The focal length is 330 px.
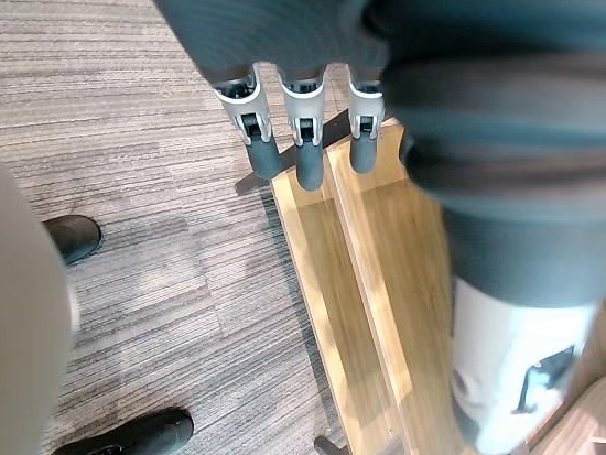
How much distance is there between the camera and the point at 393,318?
1.321 feet

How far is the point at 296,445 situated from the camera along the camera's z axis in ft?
1.989

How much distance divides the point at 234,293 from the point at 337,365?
0.700ft

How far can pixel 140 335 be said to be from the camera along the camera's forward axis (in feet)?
1.663

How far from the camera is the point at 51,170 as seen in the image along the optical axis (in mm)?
476

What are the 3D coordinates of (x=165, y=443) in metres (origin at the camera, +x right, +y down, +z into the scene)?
(-0.199, 0.315, 0.496)

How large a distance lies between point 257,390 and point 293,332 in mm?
114

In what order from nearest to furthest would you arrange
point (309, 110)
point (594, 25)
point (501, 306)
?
point (594, 25) < point (501, 306) < point (309, 110)

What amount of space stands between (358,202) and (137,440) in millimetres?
454

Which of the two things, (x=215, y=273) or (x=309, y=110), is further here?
(x=215, y=273)

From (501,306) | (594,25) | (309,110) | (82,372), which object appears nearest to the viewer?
(594,25)

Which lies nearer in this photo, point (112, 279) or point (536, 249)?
point (536, 249)

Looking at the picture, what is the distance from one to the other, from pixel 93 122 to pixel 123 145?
48mm

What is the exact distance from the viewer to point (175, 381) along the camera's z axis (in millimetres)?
524

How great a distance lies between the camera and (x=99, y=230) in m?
0.490

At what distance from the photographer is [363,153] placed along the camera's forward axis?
0.166 meters

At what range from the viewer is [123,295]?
1.644 feet

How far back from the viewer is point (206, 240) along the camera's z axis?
0.560 metres

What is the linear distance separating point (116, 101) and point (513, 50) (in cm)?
59.0

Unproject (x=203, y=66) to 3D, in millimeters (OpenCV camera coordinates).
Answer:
(-22, -36, 77)

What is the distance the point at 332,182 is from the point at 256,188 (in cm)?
24.8

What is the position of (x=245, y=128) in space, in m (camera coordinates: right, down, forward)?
(-0.024, -0.042, 0.144)
